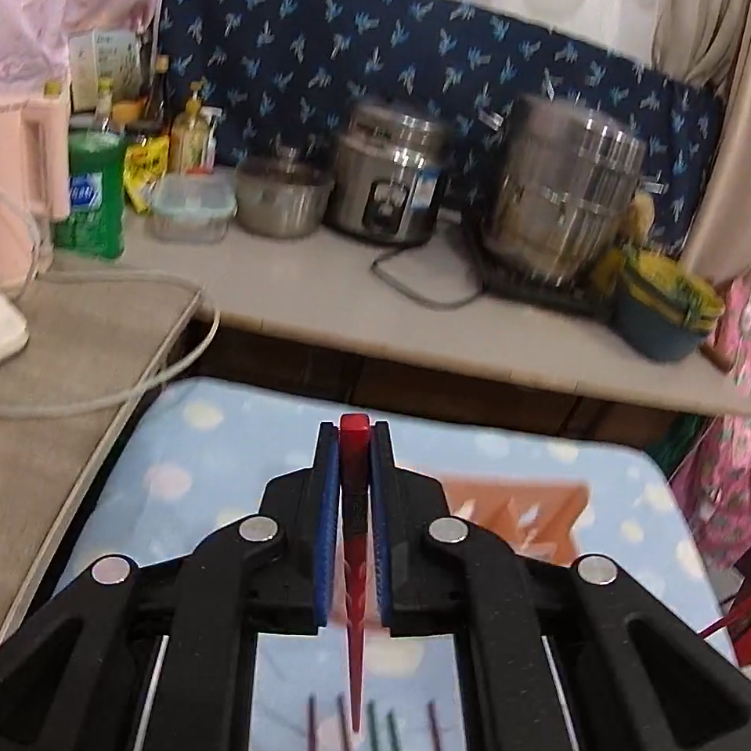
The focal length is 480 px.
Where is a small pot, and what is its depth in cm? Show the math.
Location: (280, 196)
Endpoints: (236, 188), (326, 208)
Apparent span = √((326 - 236)² + (208 - 188)²) = 92 px
Real span ≈ 17.0 cm
Distance = focal length × real span / apparent span = 480 × 17.0 / 92 = 88.7 cm
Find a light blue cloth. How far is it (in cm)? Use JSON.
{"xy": [202, 453], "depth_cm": 47.0}
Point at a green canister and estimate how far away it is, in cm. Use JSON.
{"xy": [93, 227], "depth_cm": 62.2}
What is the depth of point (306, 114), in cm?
107.9
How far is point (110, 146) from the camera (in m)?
0.591
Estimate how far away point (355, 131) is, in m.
0.849
